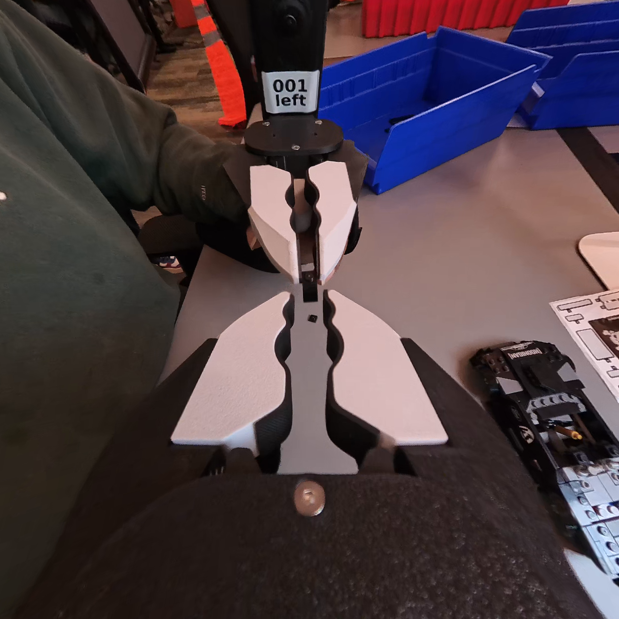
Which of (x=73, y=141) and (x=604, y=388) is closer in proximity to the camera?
(x=604, y=388)

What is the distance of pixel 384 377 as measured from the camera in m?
0.08

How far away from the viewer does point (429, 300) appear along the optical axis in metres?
0.31

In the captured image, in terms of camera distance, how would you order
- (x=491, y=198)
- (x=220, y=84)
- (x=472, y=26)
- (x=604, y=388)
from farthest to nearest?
(x=220, y=84) → (x=472, y=26) → (x=491, y=198) → (x=604, y=388)

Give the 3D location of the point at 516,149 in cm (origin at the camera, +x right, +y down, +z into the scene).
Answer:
(34.0, -26.2, 43.7)

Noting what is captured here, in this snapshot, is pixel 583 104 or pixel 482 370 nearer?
pixel 482 370

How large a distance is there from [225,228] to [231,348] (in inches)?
12.84

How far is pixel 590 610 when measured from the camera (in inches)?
1.57

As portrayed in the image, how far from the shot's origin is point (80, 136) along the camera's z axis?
0.916 feet

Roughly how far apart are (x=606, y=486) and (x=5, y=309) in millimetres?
432

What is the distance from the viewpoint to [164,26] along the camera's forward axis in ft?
11.48

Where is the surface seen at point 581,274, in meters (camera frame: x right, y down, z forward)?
(0.314, -0.039, 0.305)

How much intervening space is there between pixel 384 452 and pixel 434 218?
1.266 feet

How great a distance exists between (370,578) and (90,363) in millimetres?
261

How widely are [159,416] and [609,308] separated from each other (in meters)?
0.41

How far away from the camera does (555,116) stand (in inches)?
17.21

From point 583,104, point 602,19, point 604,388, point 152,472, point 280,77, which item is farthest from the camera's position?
point 602,19

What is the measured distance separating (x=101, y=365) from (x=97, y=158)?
0.786 feet

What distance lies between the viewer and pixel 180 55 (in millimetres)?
3084

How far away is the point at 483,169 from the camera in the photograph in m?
0.42

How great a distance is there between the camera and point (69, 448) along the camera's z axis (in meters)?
0.20

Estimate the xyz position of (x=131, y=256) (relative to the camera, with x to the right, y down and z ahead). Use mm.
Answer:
(-181, -54, 273)
